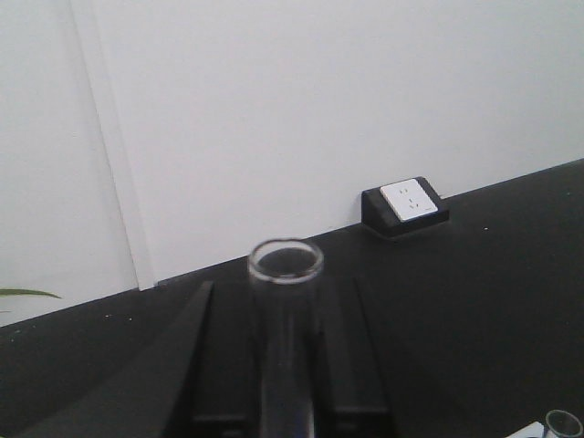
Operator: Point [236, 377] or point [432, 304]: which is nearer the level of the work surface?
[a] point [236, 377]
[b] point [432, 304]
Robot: b
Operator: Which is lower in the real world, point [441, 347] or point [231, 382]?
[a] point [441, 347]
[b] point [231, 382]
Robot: a
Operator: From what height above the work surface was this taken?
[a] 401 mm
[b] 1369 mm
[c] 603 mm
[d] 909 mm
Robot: a
